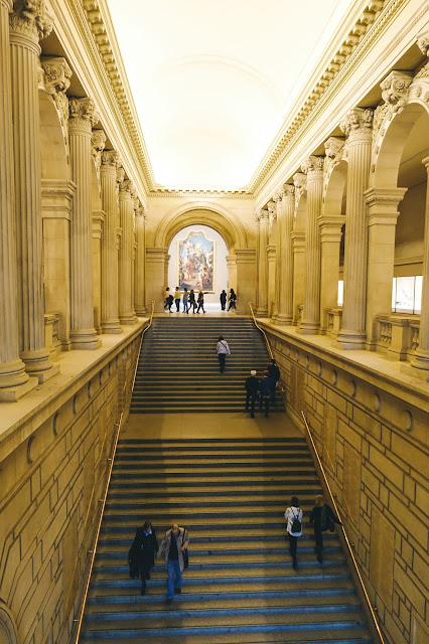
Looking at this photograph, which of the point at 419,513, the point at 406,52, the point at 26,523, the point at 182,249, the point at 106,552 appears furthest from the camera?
the point at 182,249

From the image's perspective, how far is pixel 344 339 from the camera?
9.42 m

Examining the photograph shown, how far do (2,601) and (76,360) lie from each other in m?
4.10

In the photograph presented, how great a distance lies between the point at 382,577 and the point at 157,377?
962cm

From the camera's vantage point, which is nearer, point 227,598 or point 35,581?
point 35,581

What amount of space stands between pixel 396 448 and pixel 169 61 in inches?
518

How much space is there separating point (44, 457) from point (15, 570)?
4.07 ft

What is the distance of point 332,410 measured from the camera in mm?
9742

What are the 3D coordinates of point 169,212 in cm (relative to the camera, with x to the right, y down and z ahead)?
(-228, -556, 2366)

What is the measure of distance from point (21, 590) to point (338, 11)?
12.2m

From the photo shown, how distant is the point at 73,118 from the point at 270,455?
28.2 ft

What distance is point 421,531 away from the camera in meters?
5.88

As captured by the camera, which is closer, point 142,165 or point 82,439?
point 82,439

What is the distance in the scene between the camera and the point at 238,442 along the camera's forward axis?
11.5 meters

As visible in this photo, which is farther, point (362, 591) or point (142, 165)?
point (142, 165)

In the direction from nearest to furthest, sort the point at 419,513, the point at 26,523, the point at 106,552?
the point at 26,523 < the point at 419,513 < the point at 106,552

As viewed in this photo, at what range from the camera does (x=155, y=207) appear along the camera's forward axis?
23.7 metres

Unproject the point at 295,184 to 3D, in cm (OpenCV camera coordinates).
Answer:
(260, -441, 1492)

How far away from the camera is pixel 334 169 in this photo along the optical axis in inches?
451

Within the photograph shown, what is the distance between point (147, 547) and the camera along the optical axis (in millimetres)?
7609

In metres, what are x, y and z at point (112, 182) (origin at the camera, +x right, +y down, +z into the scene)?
(-2.81, -3.83, 12.79)

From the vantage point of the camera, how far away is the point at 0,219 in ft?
15.7

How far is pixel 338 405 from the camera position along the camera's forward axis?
30.6 ft
